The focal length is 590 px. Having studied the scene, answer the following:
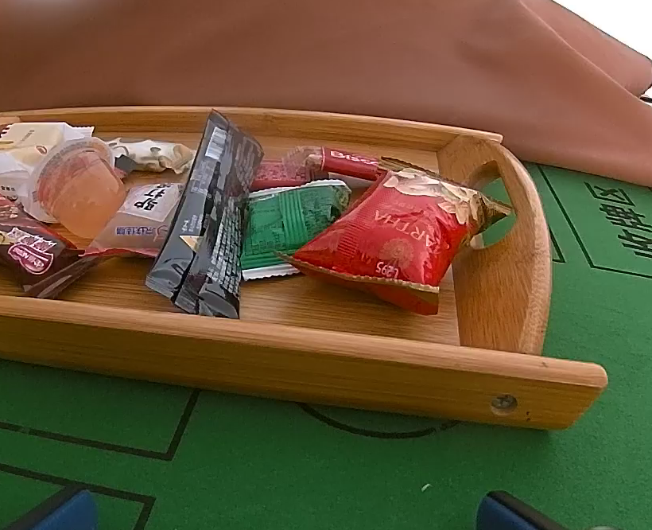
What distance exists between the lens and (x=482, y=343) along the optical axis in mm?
195

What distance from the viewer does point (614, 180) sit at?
411 millimetres

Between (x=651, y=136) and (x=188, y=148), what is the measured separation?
1.115 feet

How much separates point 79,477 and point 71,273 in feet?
0.305

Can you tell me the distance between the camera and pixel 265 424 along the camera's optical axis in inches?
7.09

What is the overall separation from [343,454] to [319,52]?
1.214 ft

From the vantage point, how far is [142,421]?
17.7 cm

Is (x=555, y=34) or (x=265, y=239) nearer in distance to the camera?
(x=265, y=239)

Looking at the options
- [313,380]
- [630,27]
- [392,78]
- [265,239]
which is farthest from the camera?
[630,27]

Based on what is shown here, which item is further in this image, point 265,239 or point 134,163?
point 134,163

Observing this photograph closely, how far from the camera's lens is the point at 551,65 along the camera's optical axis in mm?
441

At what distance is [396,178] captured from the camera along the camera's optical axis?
0.762ft

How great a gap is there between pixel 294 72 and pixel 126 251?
273mm

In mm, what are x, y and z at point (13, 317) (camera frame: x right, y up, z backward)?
(-105, -15, -180)

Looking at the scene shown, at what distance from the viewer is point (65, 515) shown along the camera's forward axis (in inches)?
4.10

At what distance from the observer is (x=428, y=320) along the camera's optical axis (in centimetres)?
21.8

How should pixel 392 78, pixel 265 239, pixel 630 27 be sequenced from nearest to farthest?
pixel 265 239, pixel 392 78, pixel 630 27

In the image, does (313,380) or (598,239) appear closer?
(313,380)

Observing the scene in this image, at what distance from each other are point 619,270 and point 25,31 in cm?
49.5

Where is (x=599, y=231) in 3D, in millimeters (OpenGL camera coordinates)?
(162, 24, -327)

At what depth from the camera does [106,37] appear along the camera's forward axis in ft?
1.504

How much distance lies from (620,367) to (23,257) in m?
0.243

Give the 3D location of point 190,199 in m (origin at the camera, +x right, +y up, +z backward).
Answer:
(-0.054, 0.027, -0.233)
